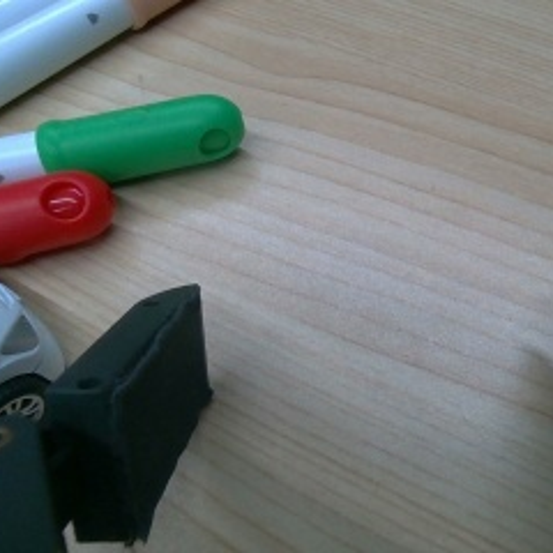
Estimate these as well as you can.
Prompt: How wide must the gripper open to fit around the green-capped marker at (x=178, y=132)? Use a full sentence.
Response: From the image, the width of the green-capped marker at (x=178, y=132) is estimated at 0.016 meters.

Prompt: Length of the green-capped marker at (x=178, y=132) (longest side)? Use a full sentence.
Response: The true length of the green-capped marker at (x=178, y=132), not its pixel size, is 0.047 meters.

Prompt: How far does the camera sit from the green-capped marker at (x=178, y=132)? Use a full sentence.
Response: The estimated depth of the green-capped marker at (x=178, y=132) from the camera is 0.121 meters.

